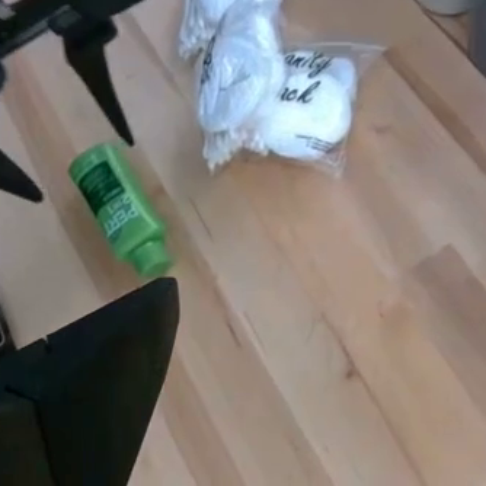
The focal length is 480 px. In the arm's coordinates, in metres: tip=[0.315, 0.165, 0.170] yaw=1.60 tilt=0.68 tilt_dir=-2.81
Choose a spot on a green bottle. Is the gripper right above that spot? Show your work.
Green bottle: pixel (98, 170)
Going straight down, the gripper lands at: (392, 337)
Gap right in the picture: about -0.184 m
Gap up in the picture: about 0.105 m
Picture right, in the arm's axes = (cos(yaw), sin(yaw)) = (cos(1.60), sin(1.60)) = (-0.029, 1.000)
Picture up, in the arm's axes = (-sin(yaw), cos(yaw)) = (-1.000, -0.029)
Move = gap right * picture right + gap up * picture up = -0.184 * (-0.029, 1.000) + 0.105 * (-1.000, -0.029) = (-0.100, -0.187) m
New position = tip + move = (0.315, 0.165) + (-0.100, -0.187) = (0.215, -0.022) m
Length of the move = sqrt((-0.100)^2 + (-0.187)^2) = 0.212 m
Lined up (within 0.02 m)? 0.212 >= 0.02, so no
